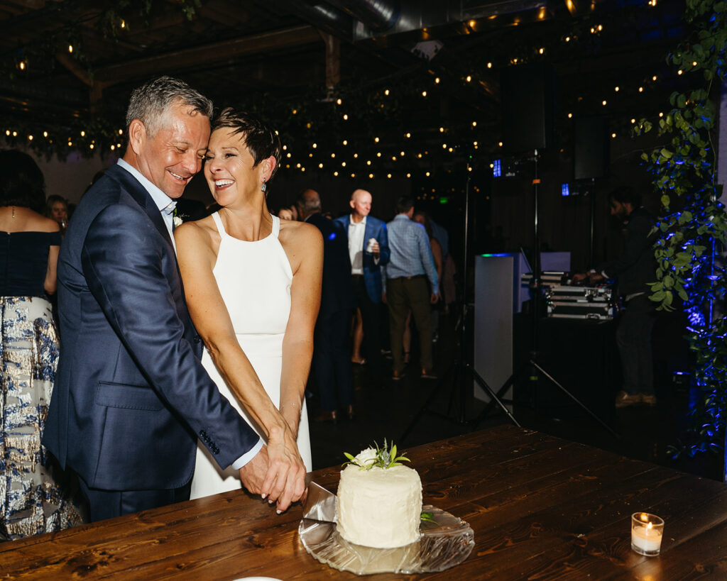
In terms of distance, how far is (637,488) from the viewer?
4.51 feet

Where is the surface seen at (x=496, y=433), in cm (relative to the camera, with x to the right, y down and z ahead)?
(41, 44, 178)

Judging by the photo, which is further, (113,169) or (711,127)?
(711,127)

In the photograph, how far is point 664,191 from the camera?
104 inches

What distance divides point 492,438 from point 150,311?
3.41 feet

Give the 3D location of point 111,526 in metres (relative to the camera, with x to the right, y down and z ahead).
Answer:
(-0.50, 0.47, 1.15)

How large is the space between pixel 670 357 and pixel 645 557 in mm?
6146

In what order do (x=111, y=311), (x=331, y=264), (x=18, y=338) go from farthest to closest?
(x=331, y=264)
(x=18, y=338)
(x=111, y=311)

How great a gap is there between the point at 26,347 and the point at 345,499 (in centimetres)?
236

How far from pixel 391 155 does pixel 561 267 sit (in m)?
6.80

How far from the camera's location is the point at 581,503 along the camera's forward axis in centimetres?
129

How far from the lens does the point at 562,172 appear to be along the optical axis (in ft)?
43.2

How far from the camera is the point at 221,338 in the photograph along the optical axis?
1553mm

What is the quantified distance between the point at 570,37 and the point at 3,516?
21.2ft

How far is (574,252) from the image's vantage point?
13297 millimetres

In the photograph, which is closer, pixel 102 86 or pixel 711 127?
pixel 711 127

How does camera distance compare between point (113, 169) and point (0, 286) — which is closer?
point (113, 169)

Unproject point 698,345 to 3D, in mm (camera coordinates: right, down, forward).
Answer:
(1461, 238, 2529)

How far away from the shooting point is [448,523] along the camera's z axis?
1.16m

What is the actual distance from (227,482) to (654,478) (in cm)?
116

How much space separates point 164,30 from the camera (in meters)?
7.38

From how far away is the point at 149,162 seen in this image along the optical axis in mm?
1538

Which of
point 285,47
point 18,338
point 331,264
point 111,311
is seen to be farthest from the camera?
point 285,47
